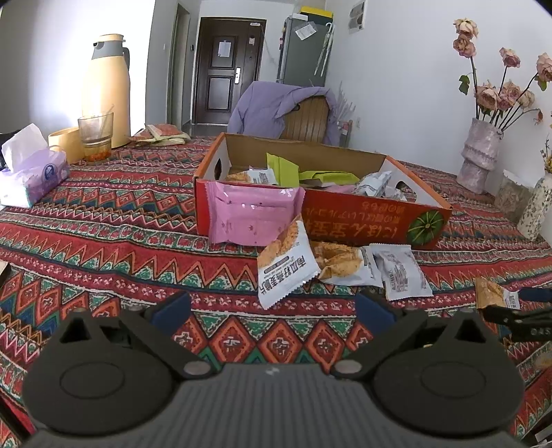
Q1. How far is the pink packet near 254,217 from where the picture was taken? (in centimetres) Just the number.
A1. 25.2

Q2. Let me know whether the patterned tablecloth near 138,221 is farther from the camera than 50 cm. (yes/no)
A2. no

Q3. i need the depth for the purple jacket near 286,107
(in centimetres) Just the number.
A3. 116.2

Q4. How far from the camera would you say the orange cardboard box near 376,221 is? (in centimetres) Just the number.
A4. 28.9

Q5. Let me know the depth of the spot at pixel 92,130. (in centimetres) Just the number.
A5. 41.7

